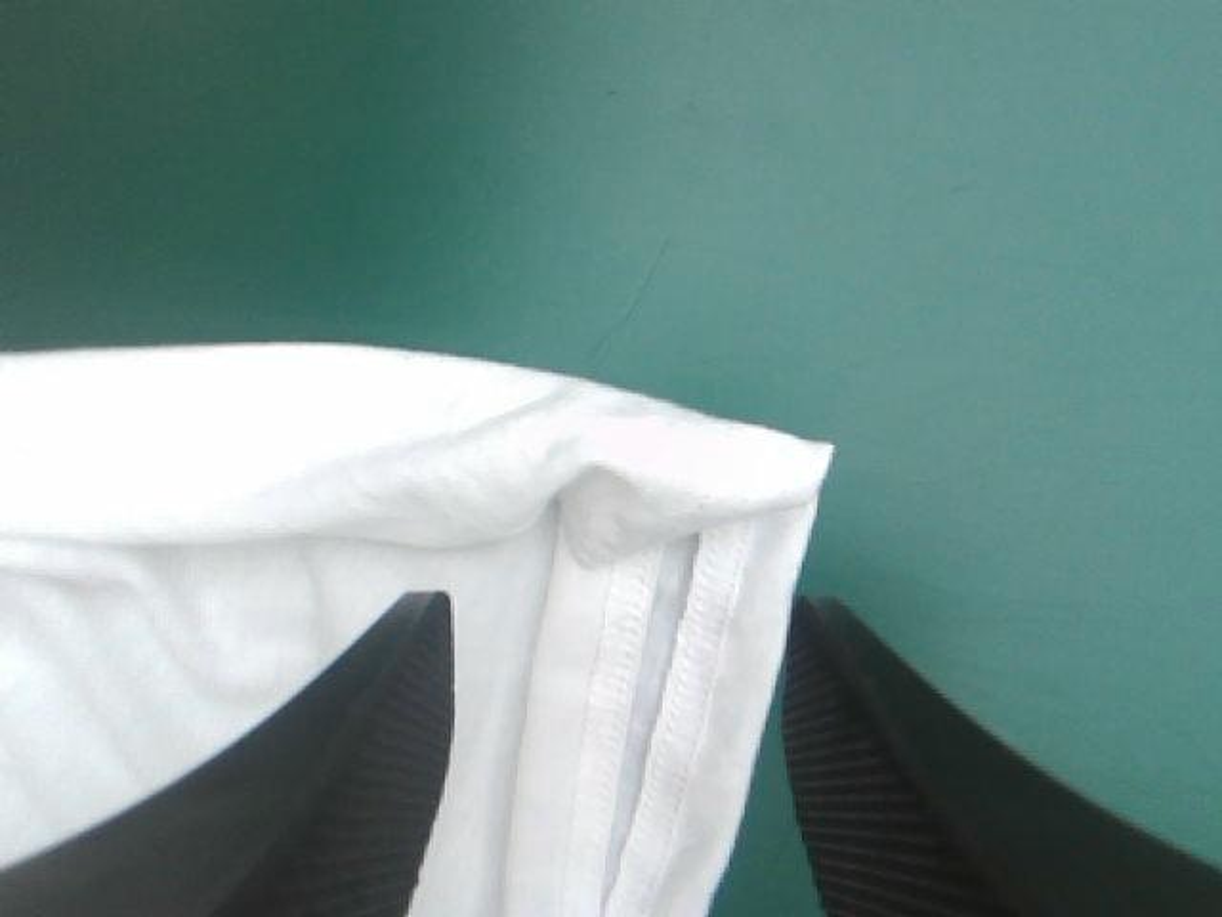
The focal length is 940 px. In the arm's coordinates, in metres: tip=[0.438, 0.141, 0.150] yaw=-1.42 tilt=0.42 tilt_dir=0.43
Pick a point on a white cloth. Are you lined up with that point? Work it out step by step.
White cloth: at (218, 511)
Where the gripper would land: (651, 595)
Gap right in the picture ≈ -0.086 m
Gap up in the picture ≈ 0.014 m
Picture right, in the arm's axes = (cos(yaw), sin(yaw)) = (cos(-1.42), sin(-1.42)) = (0.150, -0.989)
Picture up, in the arm's axes = (-sin(yaw), cos(yaw)) = (0.989, 0.150)
Move = gap right * picture right + gap up * picture up = -0.086 * (0.150, -0.989) + 0.014 * (0.989, 0.150) = (0.001, 0.087) m
Goal = tip + move = (0.438, 0.141) + (0.001, 0.087) = (0.439, 0.228) m
Distance to move = sqrt(0.001^2 + 0.087^2) = 0.087 m
Lined up (within 0.02 m)? 0.087 >= 0.02, so no
